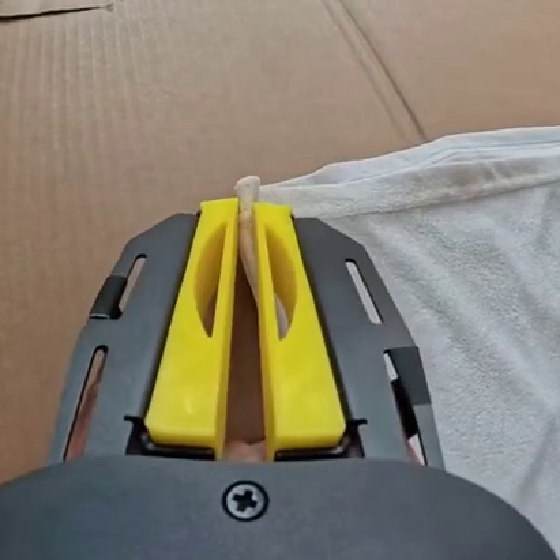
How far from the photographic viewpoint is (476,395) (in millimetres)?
302

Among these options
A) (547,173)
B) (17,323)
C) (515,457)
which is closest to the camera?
(17,323)

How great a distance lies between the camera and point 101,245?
26.4cm

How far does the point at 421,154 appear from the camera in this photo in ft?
1.155

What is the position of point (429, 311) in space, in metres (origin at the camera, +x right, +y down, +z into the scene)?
(0.122, 0.028, 0.305)

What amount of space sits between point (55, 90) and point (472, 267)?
41.8 centimetres

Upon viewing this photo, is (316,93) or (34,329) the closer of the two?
(34,329)

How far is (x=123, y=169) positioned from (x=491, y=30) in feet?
2.060

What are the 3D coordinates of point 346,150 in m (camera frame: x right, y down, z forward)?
(0.066, -0.121, 0.348)

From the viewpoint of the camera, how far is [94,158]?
0.913 feet

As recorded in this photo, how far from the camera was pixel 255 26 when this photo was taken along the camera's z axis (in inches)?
14.36

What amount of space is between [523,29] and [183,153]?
0.707m

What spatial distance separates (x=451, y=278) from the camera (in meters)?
0.320

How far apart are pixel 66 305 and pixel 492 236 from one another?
0.379m

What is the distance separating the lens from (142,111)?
0.988ft

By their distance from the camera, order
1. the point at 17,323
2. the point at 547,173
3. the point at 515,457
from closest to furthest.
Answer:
the point at 17,323 → the point at 515,457 → the point at 547,173

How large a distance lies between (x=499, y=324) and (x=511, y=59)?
45.6cm

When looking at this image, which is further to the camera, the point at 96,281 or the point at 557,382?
the point at 557,382

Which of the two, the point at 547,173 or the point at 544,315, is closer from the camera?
the point at 544,315

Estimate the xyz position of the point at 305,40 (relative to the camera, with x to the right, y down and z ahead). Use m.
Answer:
(0.036, -0.268, 0.378)

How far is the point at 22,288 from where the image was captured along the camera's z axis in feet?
0.786

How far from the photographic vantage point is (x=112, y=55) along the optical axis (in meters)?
0.307

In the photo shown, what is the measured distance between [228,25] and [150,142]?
182 millimetres
